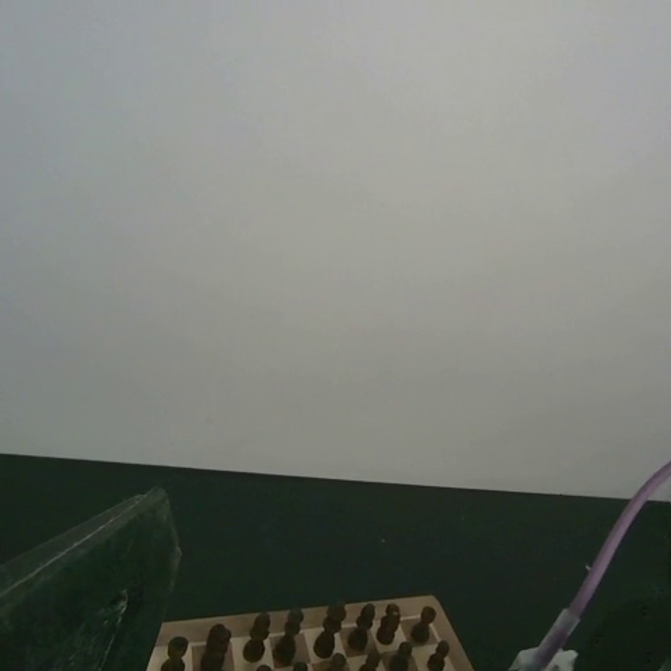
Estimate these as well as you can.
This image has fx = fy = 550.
Input: What's the camera's distance to the board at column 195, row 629 (inches)? Answer in a sentence.
Output: From where the picture was taken, the board is about 17 inches away.
Input: Find the left/right offset of the board relative to the tips of the gripper. I need it in inches. Answer in a sentence.
Output: Measured sideways from the fingers, the position of the board is 7 inches left.
